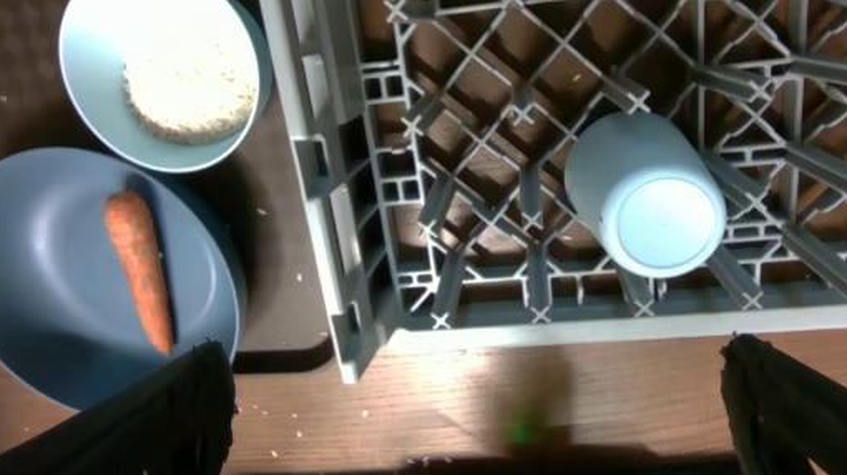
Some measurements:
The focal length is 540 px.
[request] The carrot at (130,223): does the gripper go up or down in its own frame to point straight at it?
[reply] For pointing at the carrot at (130,223), the required vertical shift in the gripper frame is down.
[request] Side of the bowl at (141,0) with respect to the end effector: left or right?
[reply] The lateral correction needed for the bowl at (141,0) is to the left.
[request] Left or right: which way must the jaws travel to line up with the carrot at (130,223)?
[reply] To reach the carrot, the hand has to go left.
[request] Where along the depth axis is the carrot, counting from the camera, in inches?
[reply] The carrot is at a depth of 14.3 inches.
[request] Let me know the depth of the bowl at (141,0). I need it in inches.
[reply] Looking through the camera, the bowl at (141,0) is about 12.5 inches away.
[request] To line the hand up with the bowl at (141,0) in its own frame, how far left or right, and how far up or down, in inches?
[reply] Aligning the claw with the bowl at (141,0) in the end effector's frame takes 7.6 inches left and 1.6 inches up.
